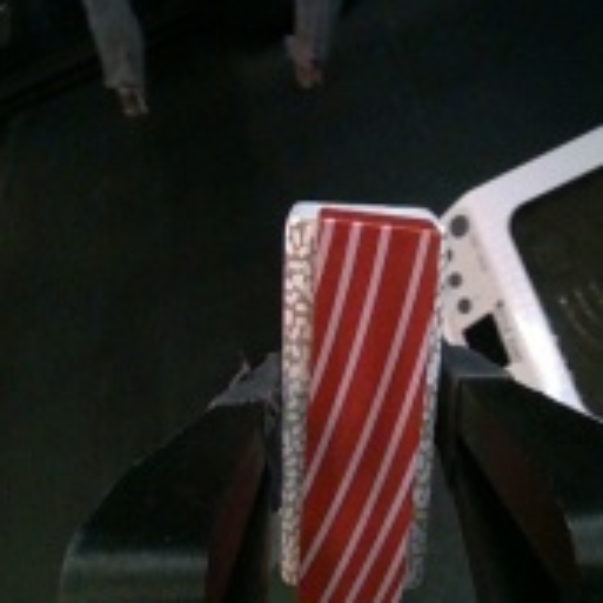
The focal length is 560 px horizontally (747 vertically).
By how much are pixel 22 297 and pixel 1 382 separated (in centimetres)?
5.9

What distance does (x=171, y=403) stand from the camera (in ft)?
1.33

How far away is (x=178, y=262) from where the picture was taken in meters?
0.45

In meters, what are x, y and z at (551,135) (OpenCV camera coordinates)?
(0.184, -0.091, 0.400)

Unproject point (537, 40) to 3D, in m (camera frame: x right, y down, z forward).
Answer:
(0.189, -0.156, 0.436)

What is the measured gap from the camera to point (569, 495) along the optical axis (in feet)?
0.25

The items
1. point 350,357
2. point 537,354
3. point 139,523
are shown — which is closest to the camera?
point 139,523

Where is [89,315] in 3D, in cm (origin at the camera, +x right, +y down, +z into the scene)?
(-17.0, 0.9, 45.6)

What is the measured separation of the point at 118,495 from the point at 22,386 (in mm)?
411

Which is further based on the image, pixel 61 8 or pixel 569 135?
pixel 61 8

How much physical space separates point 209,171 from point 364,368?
38.8 cm

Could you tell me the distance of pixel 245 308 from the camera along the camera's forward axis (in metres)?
0.42

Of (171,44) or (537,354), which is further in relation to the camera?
(171,44)

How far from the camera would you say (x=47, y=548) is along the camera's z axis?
389 mm

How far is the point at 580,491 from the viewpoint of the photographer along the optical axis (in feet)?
0.25

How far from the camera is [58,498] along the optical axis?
1.315ft

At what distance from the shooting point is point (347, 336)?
11.3cm

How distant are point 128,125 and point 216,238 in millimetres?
150

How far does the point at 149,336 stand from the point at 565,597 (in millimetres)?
390

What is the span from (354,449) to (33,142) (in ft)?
1.76

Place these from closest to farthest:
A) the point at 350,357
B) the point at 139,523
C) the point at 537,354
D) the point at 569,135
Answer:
the point at 139,523
the point at 350,357
the point at 537,354
the point at 569,135

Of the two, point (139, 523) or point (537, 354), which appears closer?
point (139, 523)

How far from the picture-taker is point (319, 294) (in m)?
0.11
